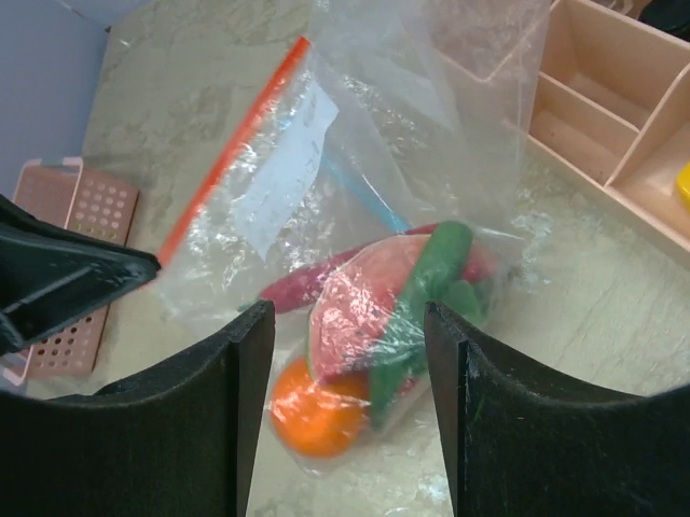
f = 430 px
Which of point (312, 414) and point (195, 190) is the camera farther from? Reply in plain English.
Point (195, 190) lies farther out.
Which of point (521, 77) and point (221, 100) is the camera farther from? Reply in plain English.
Point (221, 100) lies farther out.
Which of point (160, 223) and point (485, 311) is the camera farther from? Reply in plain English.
Point (160, 223) lies farther out.
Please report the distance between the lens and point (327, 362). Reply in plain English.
About 11 in.
